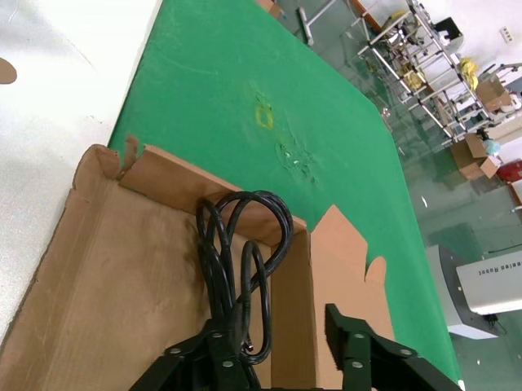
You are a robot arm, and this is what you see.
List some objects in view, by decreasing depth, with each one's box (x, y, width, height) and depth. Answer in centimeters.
- metal frame rack: [352, 0, 140, 140]; 493.5 cm
- open brown cardboard box: [450, 134, 48, 47]; 471.5 cm
- open brown cardboard box: [476, 76, 35, 36]; 423.3 cm
- yellow plastic bag: [399, 64, 25, 26]; 422.5 cm
- yellow plastic bag: [460, 57, 19, 33]; 376.3 cm
- white machine: [457, 252, 65, 63]; 192.6 cm
- black coiled cable: [197, 191, 97, 196]; 26.5 cm
- open brown cardboard box: [0, 139, 393, 252]; 23.0 cm

